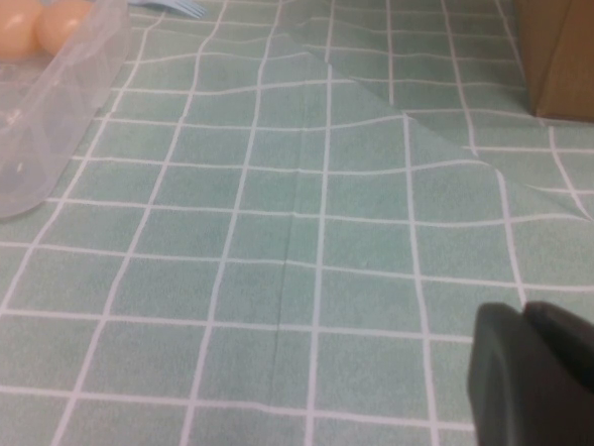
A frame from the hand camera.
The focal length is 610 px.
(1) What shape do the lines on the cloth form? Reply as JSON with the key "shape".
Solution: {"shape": "square"}
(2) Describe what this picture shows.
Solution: A green cloth with a white grid pattern covers a surface, with a clear plastic container at the left, a brown box-like object at the upper right and a dark gripper tip at the lower right.
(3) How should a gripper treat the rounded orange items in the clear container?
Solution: Grip gently, without squeezing hard.
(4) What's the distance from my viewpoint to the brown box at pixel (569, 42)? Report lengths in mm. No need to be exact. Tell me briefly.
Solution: 358 millimetres or so.
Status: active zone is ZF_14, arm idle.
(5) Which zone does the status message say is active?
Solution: The active zone is ZF_14.
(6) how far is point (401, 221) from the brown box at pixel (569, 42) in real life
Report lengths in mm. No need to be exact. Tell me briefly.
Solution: About 150 millimetres apart.
